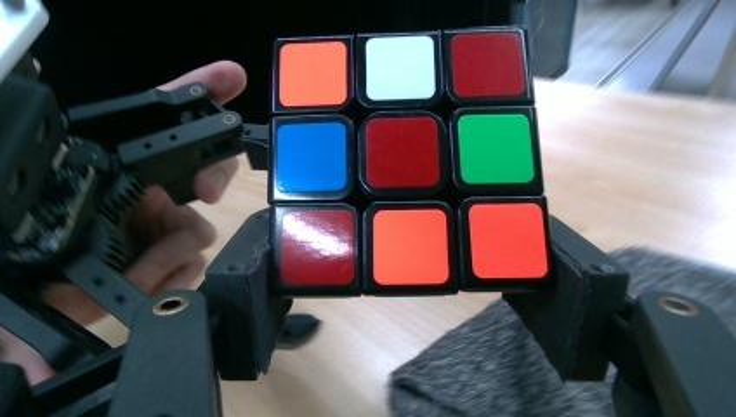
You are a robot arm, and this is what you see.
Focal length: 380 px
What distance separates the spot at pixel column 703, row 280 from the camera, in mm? Its depth is about 219 mm.
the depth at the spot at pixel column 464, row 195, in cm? Its depth is about 8.3 cm.
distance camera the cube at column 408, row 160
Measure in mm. 84 mm or so.
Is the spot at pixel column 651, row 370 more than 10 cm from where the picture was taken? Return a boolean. false
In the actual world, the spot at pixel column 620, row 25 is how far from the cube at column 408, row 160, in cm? Around 289.8 cm.
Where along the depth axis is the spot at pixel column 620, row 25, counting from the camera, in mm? 2280 mm.
